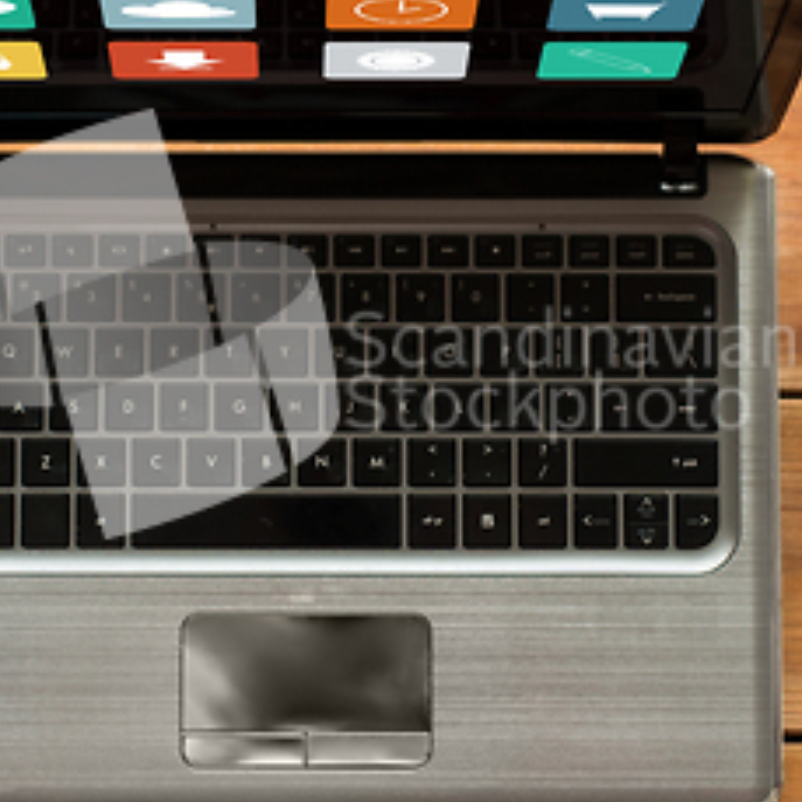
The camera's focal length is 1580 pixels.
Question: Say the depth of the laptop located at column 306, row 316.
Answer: About 53.3cm

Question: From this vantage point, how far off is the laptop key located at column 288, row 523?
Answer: About 52.8cm

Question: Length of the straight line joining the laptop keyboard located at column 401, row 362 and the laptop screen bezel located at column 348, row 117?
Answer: About 8.4cm

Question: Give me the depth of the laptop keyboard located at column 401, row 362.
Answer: About 53.1cm

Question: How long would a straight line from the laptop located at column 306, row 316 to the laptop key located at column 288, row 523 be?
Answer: About 6.9cm

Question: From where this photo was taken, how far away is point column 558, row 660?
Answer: About 52.8cm

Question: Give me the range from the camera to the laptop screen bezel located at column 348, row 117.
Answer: About 53.4cm

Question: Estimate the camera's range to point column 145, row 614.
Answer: About 52.8cm

